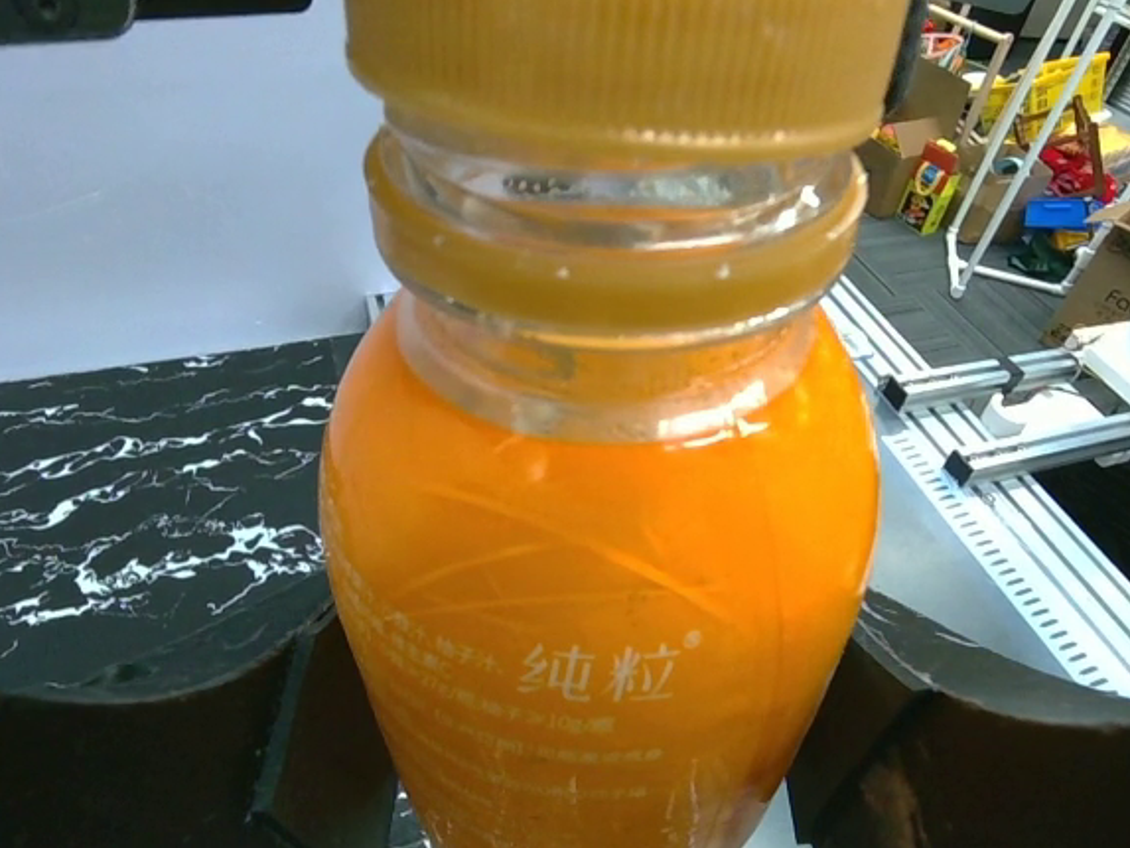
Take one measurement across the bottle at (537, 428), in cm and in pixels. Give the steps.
True size ≈ 5.7 cm
Endpoints: (332, 419), (871, 445)
Size in pixels = √((871 - 332)² + (445 - 419)²) = 540 px
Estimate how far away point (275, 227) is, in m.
0.757
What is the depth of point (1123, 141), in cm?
285.2
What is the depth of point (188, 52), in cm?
62.7
